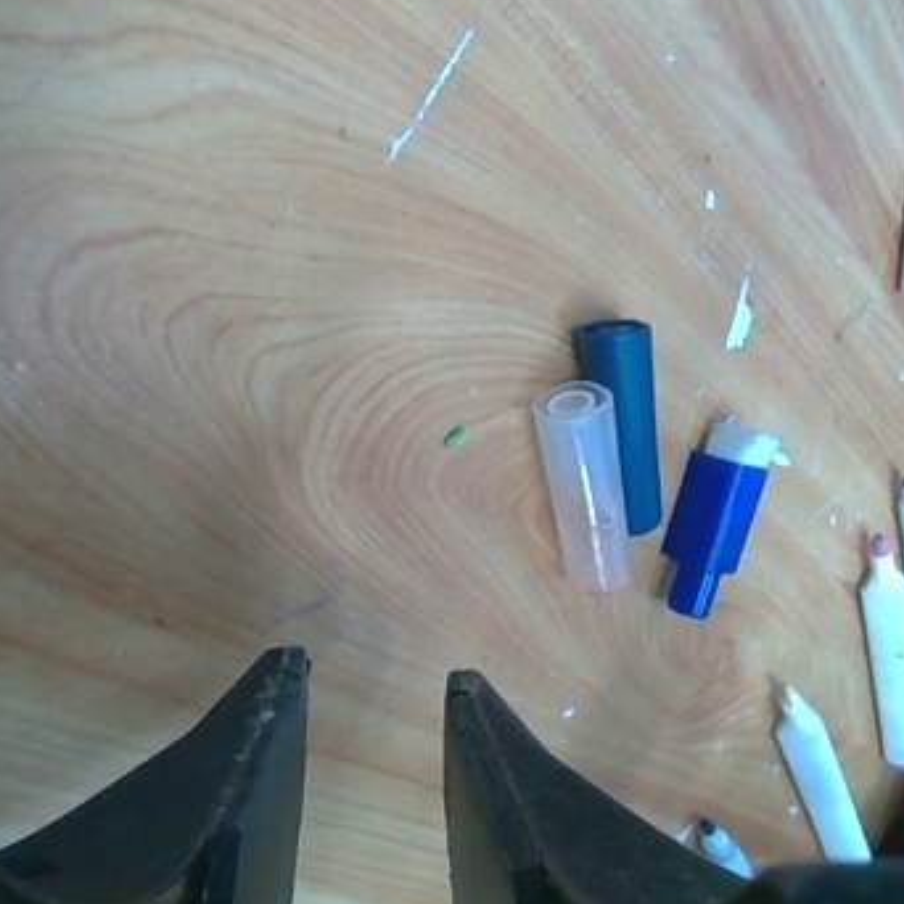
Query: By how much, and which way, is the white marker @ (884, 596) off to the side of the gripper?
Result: 0.138 meters right
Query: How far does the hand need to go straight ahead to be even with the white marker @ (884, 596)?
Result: approximately 0.095 meters
